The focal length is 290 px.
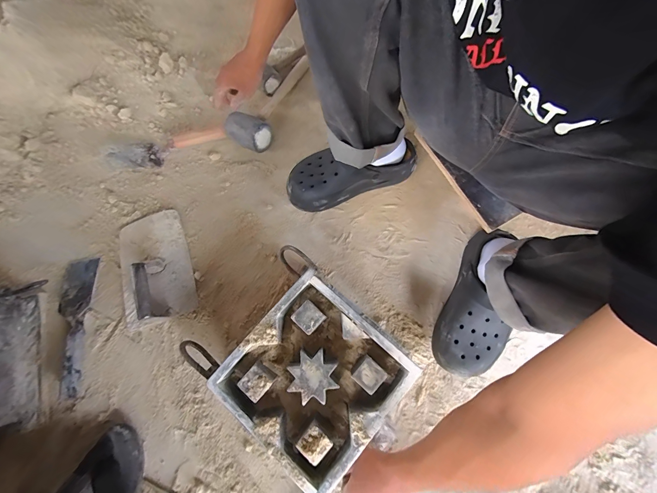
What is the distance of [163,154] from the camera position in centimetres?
67.6

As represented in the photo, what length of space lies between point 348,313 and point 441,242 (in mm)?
268

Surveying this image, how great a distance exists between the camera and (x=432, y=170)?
2.059ft

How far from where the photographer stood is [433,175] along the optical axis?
2.050ft

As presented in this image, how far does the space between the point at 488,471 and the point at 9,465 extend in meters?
0.789

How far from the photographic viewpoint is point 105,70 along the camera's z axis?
0.734 m

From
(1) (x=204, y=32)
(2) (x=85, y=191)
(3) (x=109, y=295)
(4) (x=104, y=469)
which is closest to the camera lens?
(4) (x=104, y=469)

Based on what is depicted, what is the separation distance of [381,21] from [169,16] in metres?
0.852

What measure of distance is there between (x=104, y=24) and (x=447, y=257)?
1013 mm

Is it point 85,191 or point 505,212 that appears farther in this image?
point 85,191

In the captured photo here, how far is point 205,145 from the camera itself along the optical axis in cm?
69.5

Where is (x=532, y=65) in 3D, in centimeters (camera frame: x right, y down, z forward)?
(14.9, -13.2, 21.0)

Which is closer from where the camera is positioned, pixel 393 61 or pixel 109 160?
pixel 393 61

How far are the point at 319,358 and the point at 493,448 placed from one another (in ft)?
0.781

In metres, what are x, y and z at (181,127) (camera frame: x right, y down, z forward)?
(-0.364, -0.294, 0.713)

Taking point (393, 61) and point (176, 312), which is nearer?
point (393, 61)

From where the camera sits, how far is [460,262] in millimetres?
579

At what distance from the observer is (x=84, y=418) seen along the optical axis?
0.533 m

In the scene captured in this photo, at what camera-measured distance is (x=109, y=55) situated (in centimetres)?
72.8

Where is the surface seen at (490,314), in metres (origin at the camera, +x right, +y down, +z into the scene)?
(0.270, 0.114, 0.479)

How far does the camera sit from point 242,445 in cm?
52.0

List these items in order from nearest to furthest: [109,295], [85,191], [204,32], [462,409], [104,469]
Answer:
[462,409], [104,469], [109,295], [85,191], [204,32]

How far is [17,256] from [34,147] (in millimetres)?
256
